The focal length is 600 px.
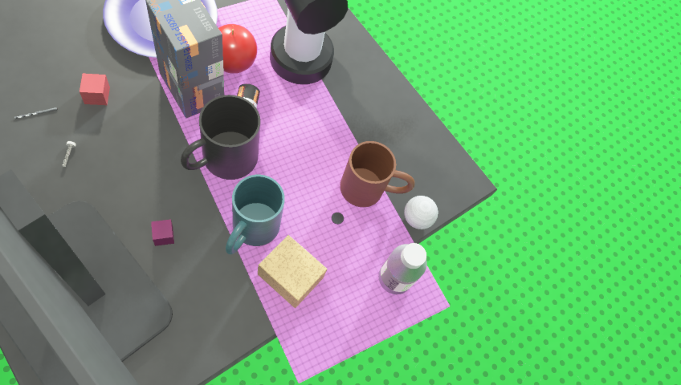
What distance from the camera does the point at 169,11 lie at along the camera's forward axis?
2.531 feet

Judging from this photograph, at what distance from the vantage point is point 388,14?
89.71 inches

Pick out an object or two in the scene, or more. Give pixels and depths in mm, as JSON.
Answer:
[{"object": "ball", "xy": [421, 212], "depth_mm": 843}, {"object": "block", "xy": [95, 89], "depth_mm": 858}, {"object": "box", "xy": [291, 271], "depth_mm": 776}]

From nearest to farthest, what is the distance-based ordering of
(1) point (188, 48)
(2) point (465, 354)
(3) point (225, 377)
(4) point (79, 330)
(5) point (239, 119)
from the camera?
(4) point (79, 330) < (1) point (188, 48) < (5) point (239, 119) < (3) point (225, 377) < (2) point (465, 354)

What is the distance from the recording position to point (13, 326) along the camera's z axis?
731 millimetres

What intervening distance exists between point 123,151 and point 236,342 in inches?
12.68

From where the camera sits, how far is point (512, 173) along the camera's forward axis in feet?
6.781

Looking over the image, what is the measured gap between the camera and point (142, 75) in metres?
0.916

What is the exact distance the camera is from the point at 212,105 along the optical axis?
809 mm

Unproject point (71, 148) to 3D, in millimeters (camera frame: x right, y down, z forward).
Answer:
(-383, -62, 849)

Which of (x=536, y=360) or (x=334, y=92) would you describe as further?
(x=536, y=360)

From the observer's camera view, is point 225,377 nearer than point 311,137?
No

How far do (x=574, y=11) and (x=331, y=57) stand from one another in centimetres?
186.3

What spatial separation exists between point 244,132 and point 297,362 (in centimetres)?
34.1

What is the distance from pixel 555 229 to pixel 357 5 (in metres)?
1.100

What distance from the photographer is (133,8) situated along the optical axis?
958 millimetres

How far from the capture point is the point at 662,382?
1837mm

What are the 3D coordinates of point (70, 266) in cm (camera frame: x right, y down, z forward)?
(-28.7, 7.9, 63.3)
